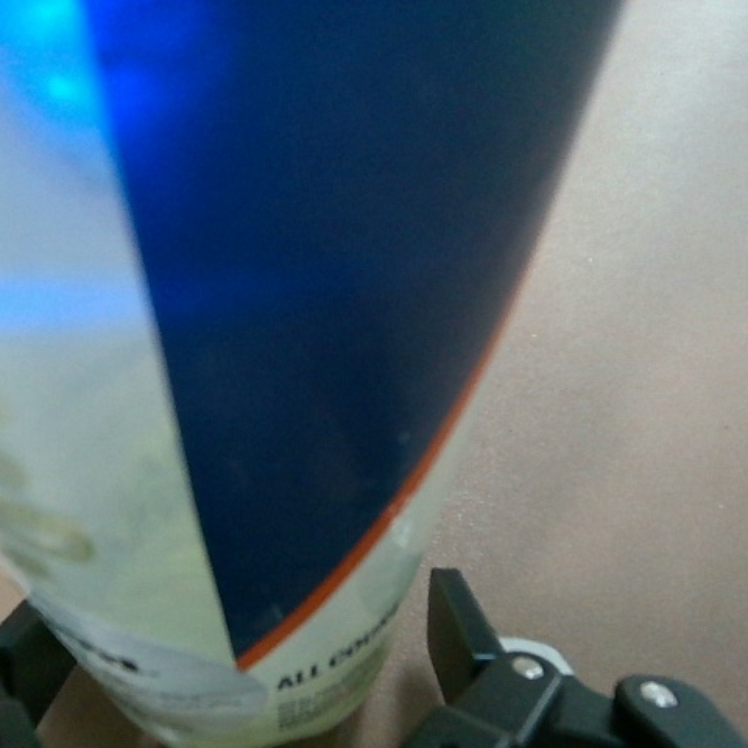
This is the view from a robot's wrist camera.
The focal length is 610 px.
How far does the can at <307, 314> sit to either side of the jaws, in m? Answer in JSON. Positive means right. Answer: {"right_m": 0.012}
